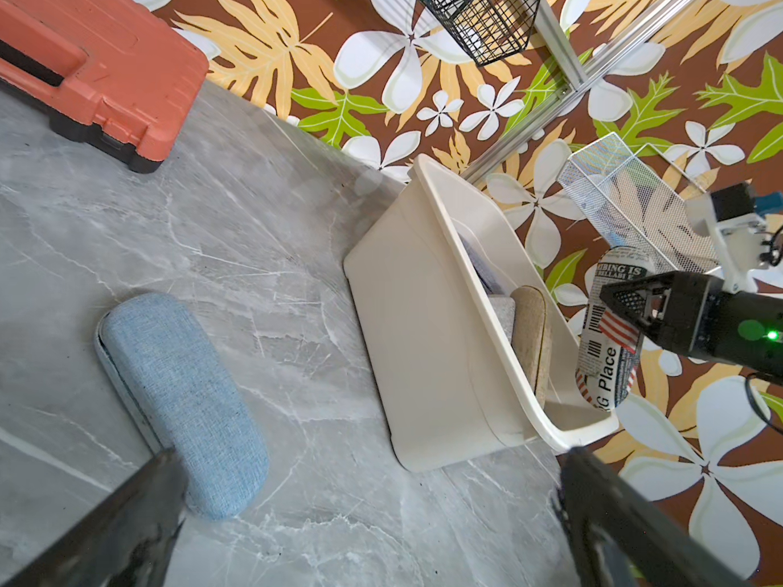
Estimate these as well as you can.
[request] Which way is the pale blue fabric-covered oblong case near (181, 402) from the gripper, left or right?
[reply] left
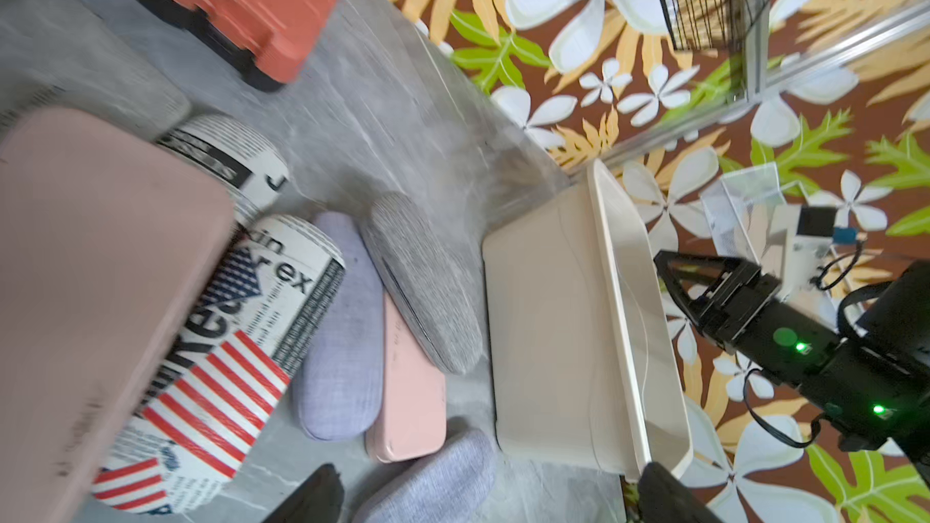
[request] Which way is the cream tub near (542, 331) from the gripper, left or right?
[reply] right
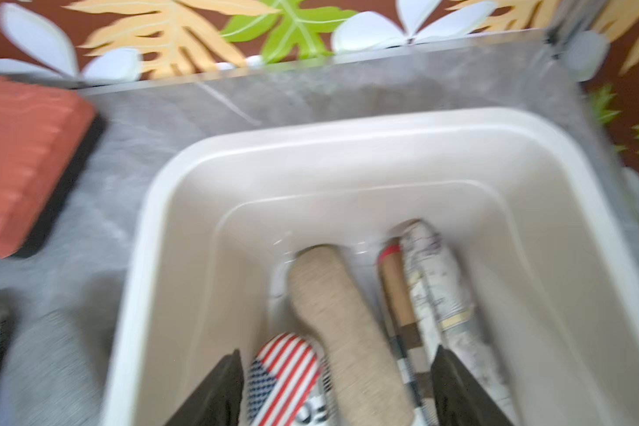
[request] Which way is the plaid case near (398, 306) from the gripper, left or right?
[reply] right
